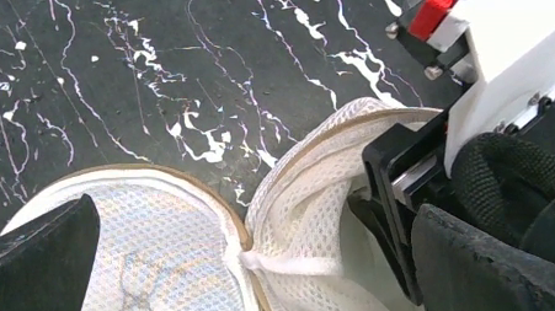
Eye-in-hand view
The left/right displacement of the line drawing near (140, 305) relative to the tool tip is 6.6cm to the left.
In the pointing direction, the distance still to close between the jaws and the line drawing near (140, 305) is 4.6cm.
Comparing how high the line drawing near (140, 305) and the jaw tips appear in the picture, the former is lower.
